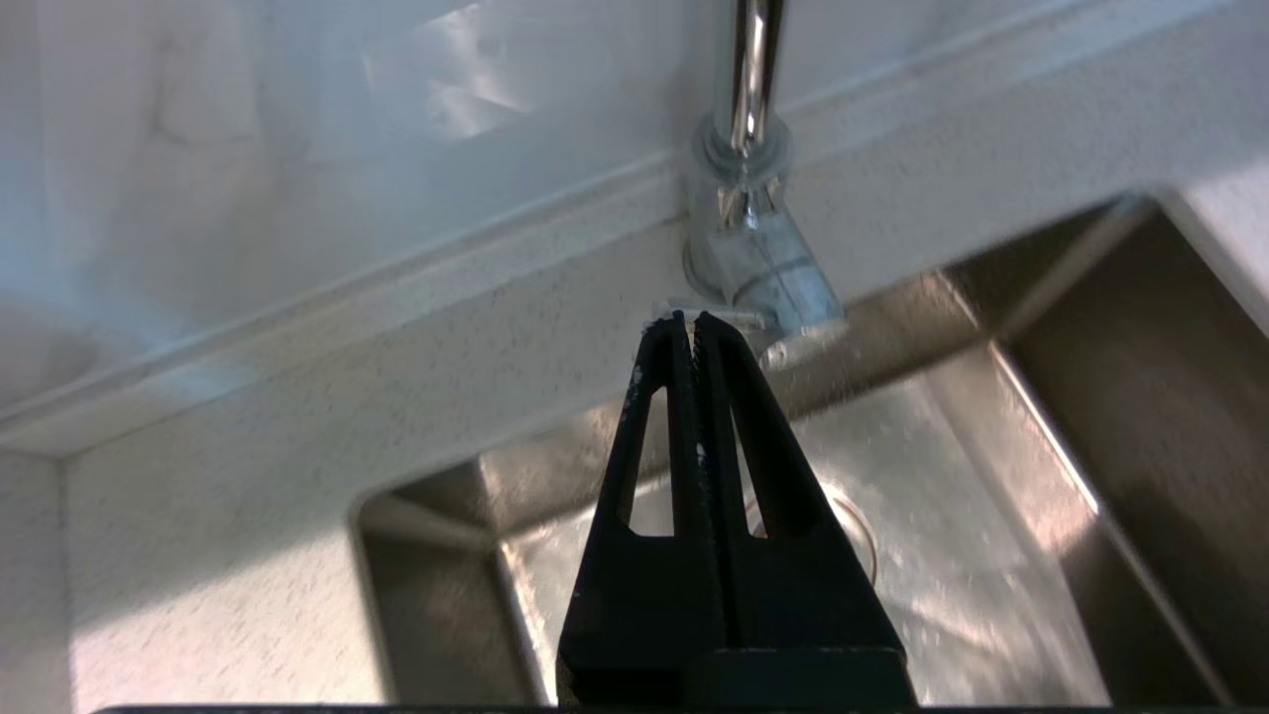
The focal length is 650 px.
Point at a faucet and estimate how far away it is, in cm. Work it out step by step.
Pixel: (750, 266)
Endpoints: (717, 49), (775, 343)
Span in pixels = √((775 - 717)² + (343 - 49)²) = 300 px
Actual span ≈ 12.9 cm
Distance = focal length × actual span / span in pixels = 650 × 12.9 / 300 = 27.9 cm
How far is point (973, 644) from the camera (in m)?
0.511
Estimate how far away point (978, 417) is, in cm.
56.5
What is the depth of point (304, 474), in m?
0.373
